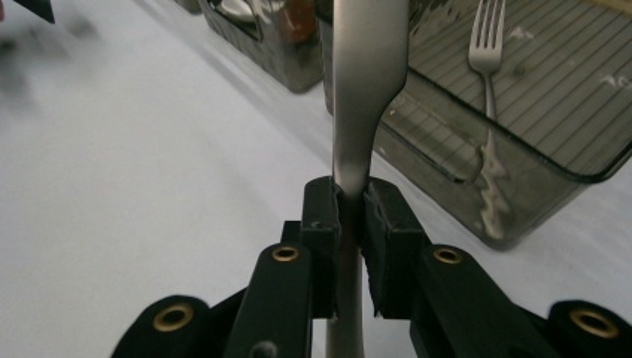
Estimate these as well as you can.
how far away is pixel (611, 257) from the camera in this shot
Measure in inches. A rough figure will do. 6 in
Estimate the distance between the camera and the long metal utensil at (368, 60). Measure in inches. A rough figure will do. 3 in
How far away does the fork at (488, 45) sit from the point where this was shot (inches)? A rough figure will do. 10 in
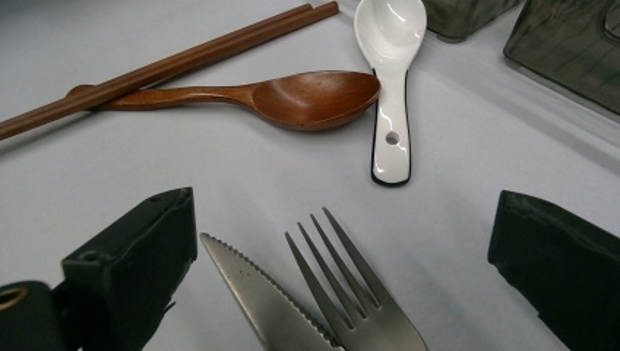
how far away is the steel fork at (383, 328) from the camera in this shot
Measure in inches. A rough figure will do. 4 in
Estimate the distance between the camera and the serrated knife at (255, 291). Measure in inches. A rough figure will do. 5 in
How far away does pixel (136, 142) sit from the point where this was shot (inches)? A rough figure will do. 7 in
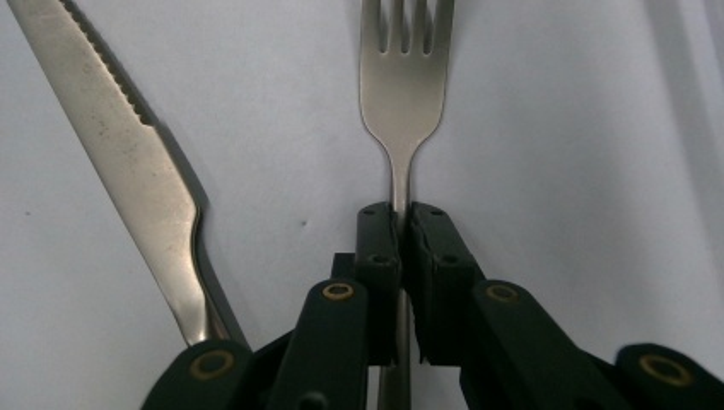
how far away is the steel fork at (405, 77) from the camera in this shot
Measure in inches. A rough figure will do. 3 in
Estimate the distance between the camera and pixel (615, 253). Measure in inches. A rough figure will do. 4 in
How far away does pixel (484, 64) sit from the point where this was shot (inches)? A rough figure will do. 4 in
